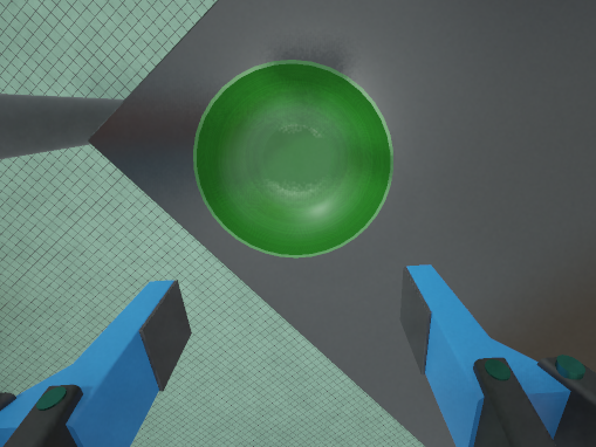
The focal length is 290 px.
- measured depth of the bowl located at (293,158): 0.318 m
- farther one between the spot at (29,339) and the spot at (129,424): the spot at (29,339)
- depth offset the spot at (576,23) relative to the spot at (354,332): -0.156 m
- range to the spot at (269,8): 0.267 m
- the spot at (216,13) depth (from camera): 0.272 m
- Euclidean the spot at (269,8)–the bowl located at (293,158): 0.147 m
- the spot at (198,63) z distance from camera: 0.290 m
